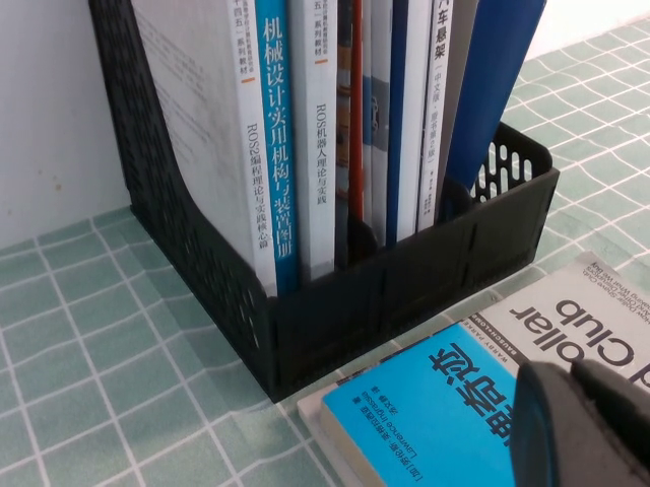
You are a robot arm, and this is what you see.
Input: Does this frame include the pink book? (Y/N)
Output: N
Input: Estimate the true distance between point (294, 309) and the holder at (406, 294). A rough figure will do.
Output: 99 mm
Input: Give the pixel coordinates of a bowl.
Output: The camera can't see the bowl from here.
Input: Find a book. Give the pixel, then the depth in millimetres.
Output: (427, 416), 380 mm
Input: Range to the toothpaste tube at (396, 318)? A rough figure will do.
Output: No toothpaste tube in view, so I can't say.
